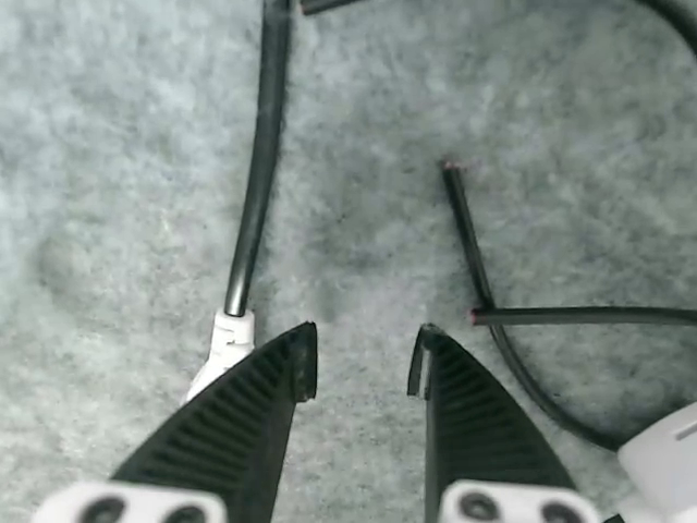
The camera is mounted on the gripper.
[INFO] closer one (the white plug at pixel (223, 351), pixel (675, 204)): Pixel (675, 204).
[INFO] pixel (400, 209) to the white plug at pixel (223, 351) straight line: 6.2 centimetres.
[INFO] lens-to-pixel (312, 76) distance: 10.6 centimetres.
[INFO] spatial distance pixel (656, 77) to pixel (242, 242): 9.9 centimetres.
